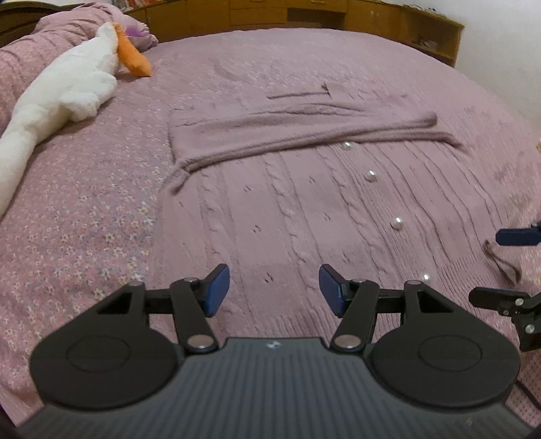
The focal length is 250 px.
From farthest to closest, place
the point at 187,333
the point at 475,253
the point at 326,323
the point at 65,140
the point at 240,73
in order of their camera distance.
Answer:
the point at 240,73
the point at 65,140
the point at 475,253
the point at 326,323
the point at 187,333

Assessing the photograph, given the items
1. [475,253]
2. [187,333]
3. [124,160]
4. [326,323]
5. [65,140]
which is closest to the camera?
[187,333]

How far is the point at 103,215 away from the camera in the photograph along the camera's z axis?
0.752 ft

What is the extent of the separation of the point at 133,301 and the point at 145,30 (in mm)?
1689

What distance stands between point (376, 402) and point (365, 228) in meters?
0.204

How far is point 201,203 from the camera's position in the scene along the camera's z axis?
249 millimetres

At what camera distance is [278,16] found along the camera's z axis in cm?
191.7

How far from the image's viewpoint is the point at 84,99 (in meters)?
0.399

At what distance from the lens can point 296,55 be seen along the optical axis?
69.0cm

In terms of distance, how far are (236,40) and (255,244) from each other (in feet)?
3.709

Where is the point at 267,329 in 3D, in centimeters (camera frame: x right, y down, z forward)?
(-0.4, 8.7, 17.1)

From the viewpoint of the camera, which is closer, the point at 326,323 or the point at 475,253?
the point at 326,323

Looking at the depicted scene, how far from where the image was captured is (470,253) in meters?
0.204

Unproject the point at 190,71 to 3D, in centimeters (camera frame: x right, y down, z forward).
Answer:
(-23.2, -39.5, 60.5)

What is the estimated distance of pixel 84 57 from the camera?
429 millimetres

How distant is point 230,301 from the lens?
18.5cm

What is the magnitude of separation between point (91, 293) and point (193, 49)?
1.029 meters

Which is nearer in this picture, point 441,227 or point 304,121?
point 441,227

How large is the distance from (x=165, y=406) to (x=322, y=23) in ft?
9.924

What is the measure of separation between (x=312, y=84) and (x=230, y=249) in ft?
1.416

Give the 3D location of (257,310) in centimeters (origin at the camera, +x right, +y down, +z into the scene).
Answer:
(-1.2, 7.6, 18.1)

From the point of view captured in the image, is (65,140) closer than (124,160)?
No

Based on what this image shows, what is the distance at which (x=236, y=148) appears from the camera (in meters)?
0.296
